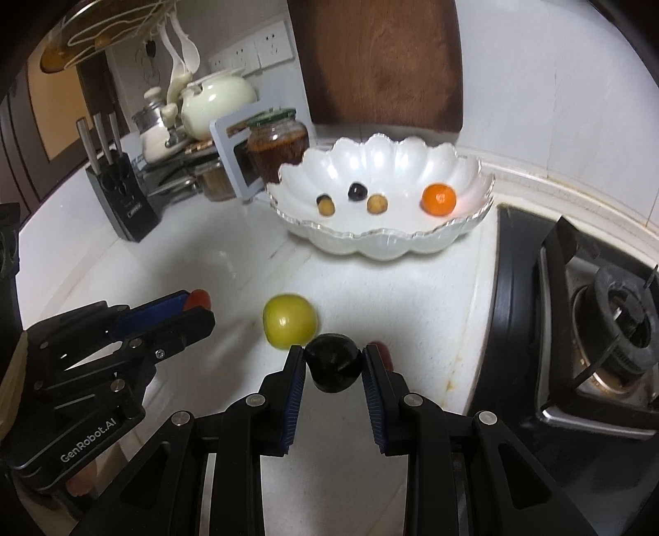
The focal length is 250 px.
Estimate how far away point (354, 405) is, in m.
0.176
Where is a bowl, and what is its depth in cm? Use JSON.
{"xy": [396, 170], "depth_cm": 38.0}
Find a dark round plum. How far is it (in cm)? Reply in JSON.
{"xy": [335, 361], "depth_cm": 11.0}
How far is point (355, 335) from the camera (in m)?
0.218
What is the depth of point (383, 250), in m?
0.222
